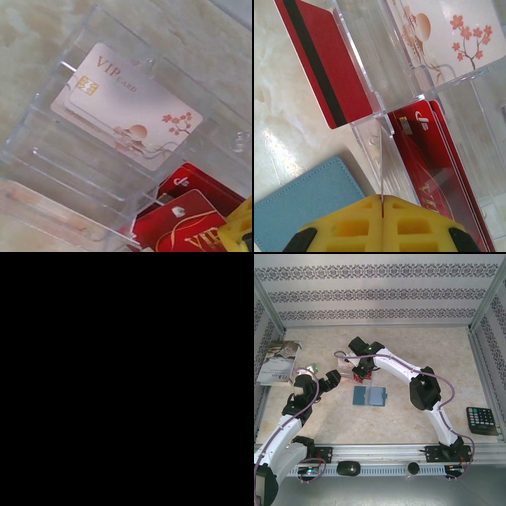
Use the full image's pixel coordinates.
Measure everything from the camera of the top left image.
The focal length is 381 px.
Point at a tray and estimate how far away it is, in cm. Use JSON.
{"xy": [32, 158], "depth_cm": 26.9}
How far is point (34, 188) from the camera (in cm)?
26.0
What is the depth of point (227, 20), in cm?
55.9
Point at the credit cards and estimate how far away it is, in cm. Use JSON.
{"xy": [182, 234], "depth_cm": 24.2}
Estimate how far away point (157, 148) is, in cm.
26.5
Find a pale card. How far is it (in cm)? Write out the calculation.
Position in the image: (123, 108)
Opposite edges: (74, 74), (177, 146)
Apparent size = sqrt((177 - 74)^2 + (146 - 74)^2) = 126 px
Actual size ≈ 8.5 cm
Depth = focal length * actual size / apparent size = 381 * 8.5 / 126 = 25.7 cm
